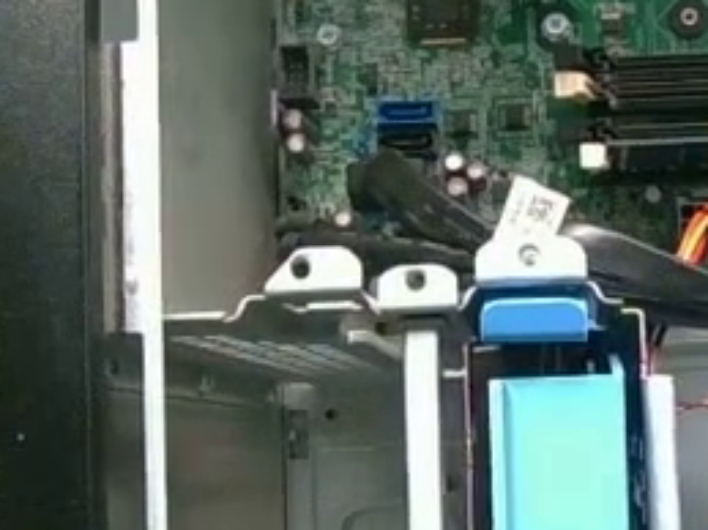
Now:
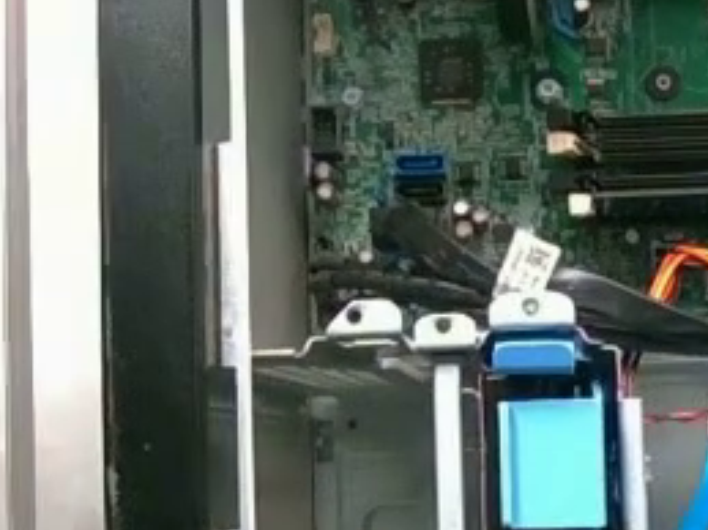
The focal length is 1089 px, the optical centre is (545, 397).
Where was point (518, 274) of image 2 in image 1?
[517, 229]
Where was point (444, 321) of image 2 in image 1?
[416, 274]
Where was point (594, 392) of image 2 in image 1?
[612, 367]
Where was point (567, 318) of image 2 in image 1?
[576, 270]
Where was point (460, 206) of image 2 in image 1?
[453, 160]
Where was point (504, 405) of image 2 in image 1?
[496, 383]
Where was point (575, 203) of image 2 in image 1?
[587, 155]
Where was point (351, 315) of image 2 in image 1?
[296, 267]
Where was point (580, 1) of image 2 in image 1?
out of view
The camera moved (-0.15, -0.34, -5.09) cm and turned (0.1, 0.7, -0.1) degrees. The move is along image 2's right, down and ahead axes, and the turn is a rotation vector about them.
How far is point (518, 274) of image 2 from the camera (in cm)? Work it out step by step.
Same point in image 1: (517, 229)
Lens distortion: small
Corrected for the turn = (517, 229) rotated by (-0.1, -0.7, 0.1) degrees = (504, 231)
Shift in y = 231 - 274 = -43 px
Pixels from centre = 231 - 397 = -166 px
Depth = (focal length × move down - pixels from centre × move ahead) / shift = (1089 × (-0.34) - (-166) × (-5.09)) / (-43) = (-370.26 - 844.94) / (-43) = -1215.2 / (-43) = 28.3 cm
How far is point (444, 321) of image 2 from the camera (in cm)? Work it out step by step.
Same point in image 1: (416, 274)
Lens distortion: small
Corrected for the turn = (416, 274) rotated by (-0.1, -0.7, 0.1) degrees = (403, 276)
Shift in y = 276 - 321 = -45 px
Pixels from centre = 276 - 397 = -121 px
Depth = (focal length × move down - pixels from centre × move ahead) / shift = (1089 × (-0.34) - (-121) × (-5.09)) / (-45) = (-370.26 - 615.89) / (-45) = -986.15 / (-45) = 21.9 cm
